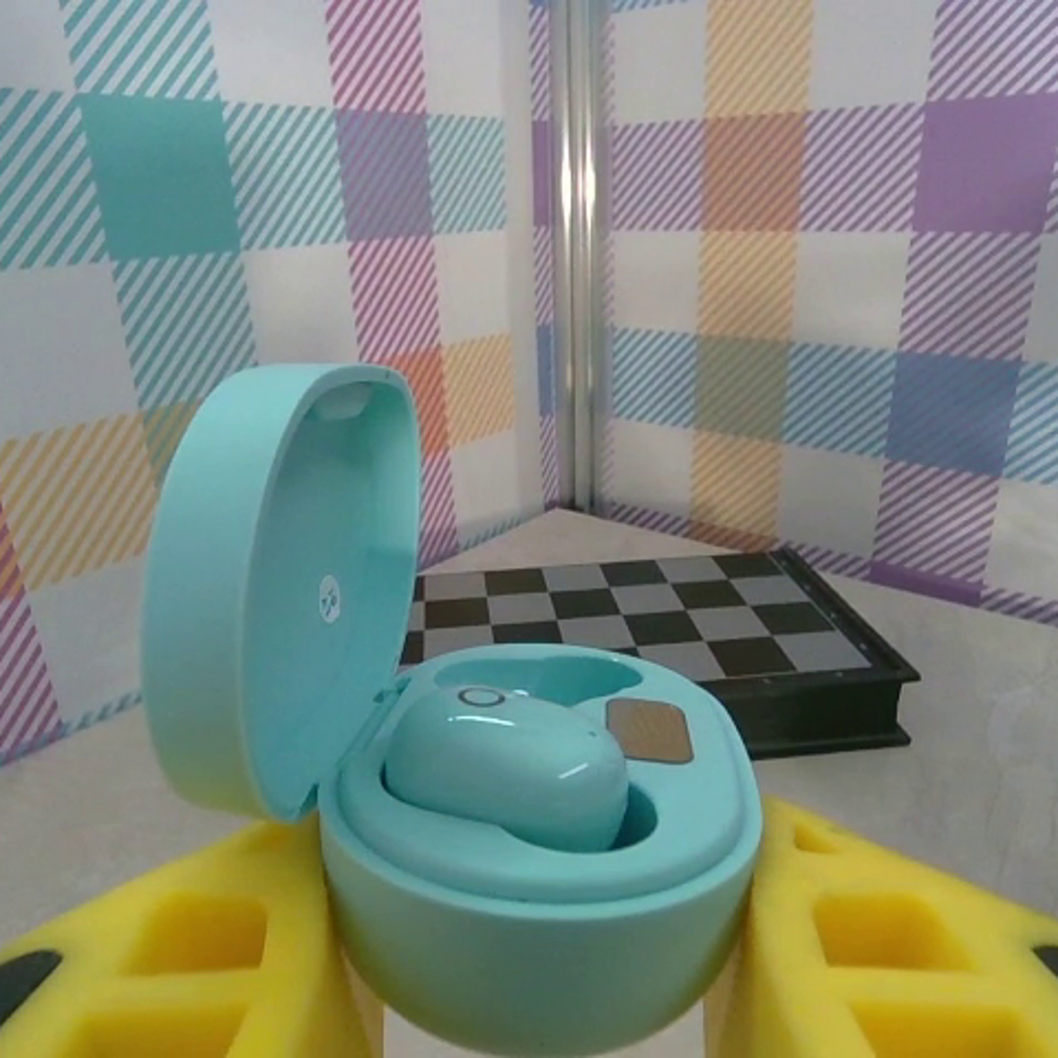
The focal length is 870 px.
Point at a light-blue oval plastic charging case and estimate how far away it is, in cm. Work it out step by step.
Position in the image: (512, 946)
Endpoints: (171, 464), (695, 999)
Apparent size = √((695 − 171)² + (999 − 464)²) = 749 px
True size ≈ 5.7 cm
Distance from the camera = focal length × true size / apparent size = 870 × 5.7 / 749 = 6.6 cm
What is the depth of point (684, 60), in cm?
71.0
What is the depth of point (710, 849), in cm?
6.6
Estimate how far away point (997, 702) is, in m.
0.50
